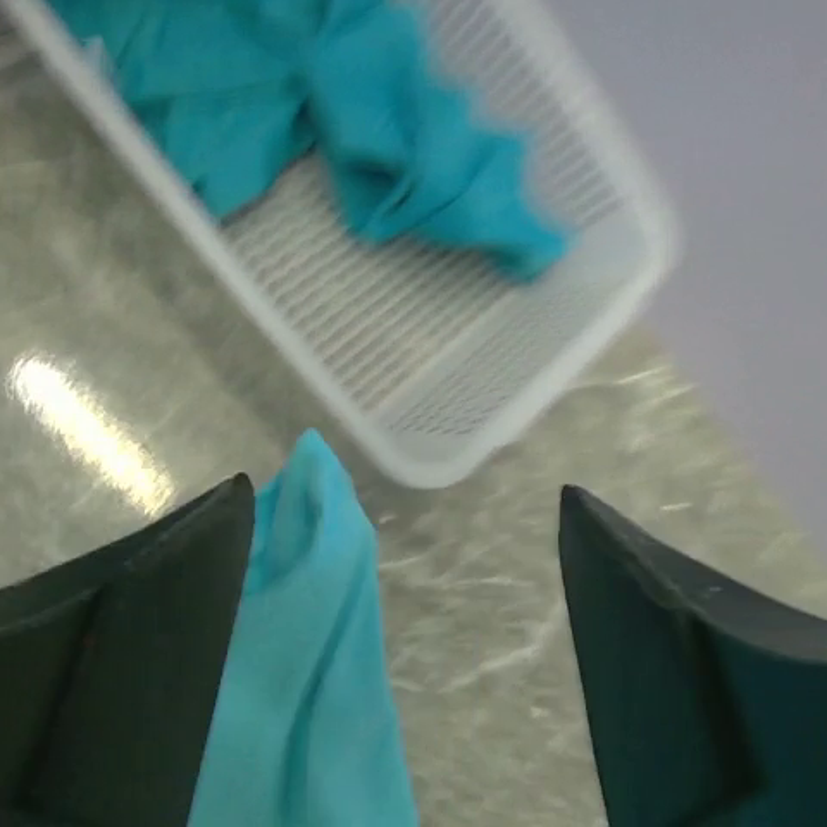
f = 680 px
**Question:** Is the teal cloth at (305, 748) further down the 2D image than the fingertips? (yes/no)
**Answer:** Yes.

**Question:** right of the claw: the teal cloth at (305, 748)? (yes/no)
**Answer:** no

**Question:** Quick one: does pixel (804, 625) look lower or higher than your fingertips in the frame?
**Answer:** In the frame, pixel (804, 625) appears lower than the fingertips.

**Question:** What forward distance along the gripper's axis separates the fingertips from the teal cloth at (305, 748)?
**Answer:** 0.012m more.

